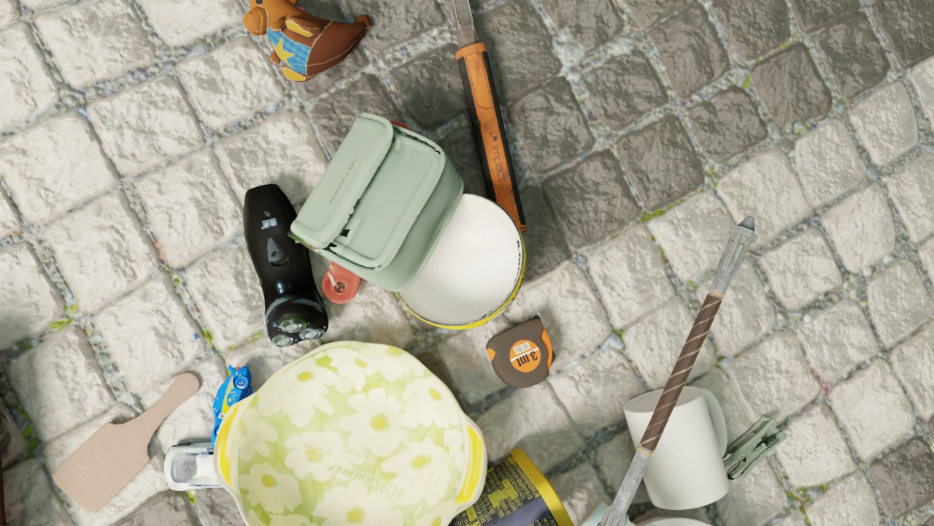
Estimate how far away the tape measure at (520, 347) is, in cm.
62.3
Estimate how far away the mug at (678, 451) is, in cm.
63.3
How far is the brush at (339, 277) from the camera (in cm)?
60.5
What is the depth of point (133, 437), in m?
0.569
